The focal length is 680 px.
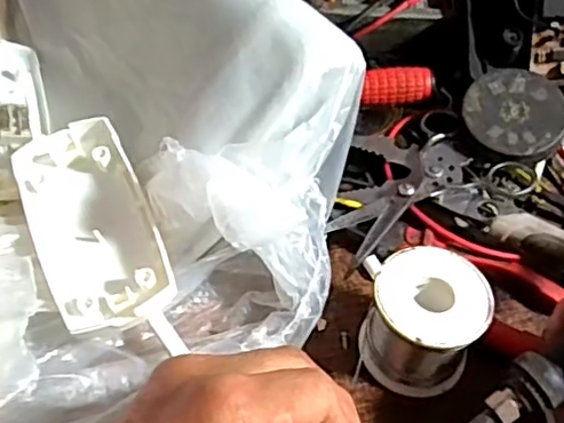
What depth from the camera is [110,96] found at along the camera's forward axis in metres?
0.366

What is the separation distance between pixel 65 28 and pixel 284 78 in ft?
0.494

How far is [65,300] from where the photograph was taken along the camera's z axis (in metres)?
0.300

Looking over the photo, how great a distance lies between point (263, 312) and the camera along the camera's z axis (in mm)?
338

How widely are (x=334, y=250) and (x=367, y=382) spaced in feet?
0.260

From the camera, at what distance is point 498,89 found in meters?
0.394

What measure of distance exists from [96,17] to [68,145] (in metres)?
0.076

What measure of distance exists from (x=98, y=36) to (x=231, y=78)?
98 millimetres

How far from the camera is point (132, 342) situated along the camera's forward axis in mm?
327

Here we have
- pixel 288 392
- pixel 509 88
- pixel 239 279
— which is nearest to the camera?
pixel 288 392

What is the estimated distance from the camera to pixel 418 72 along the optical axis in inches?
16.65

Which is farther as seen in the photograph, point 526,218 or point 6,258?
point 526,218

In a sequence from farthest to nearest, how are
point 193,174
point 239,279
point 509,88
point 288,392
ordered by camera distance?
point 509,88
point 239,279
point 193,174
point 288,392

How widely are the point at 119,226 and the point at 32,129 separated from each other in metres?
0.091

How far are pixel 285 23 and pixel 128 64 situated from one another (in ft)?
0.317

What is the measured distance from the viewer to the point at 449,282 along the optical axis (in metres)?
0.309

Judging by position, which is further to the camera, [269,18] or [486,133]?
[486,133]

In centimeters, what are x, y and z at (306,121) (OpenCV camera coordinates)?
(1.1, -4.0, 30.5)

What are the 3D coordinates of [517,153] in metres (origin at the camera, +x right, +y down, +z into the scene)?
(0.130, -0.032, 0.376)

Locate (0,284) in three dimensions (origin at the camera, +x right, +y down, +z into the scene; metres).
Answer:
(-0.120, 0.031, 0.291)

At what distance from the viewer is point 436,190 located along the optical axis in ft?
1.237

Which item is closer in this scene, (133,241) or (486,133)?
(133,241)

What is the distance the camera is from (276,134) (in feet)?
1.001
